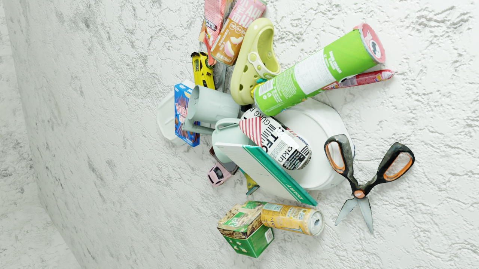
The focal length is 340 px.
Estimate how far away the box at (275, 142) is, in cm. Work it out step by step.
Endpoints: (244, 113), (306, 164)
Real size ≈ 16.6 cm
Apparent size = √((306 − 244)² + (164 − 113)²) = 80 px
Depth = focal length × real size / apparent size = 340 × 16.6 / 80 = 70.6 cm
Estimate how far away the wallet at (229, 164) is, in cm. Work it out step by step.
Endpoints: (225, 123), (231, 175)
Real size ≈ 13.1 cm
Apparent size = √((231 − 225)² + (175 − 123)²) = 52 px
Depth = focal length × real size / apparent size = 340 × 13.1 / 52 = 85.7 cm
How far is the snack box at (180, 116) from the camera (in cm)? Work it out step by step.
Endpoints: (185, 85), (187, 143)
Real size ≈ 15.8 cm
Apparent size = √((187 − 185)² + (143 − 85)²) = 58 px
Depth = focal length × real size / apparent size = 340 × 15.8 / 58 = 92.6 cm
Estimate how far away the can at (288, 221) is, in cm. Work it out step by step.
Endpoints: (261, 213), (324, 224)
Real size ≈ 14.7 cm
Apparent size = √((324 − 261)² + (224 − 213)²) = 64 px
Depth = focal length × real size / apparent size = 340 × 14.7 / 64 = 78.1 cm
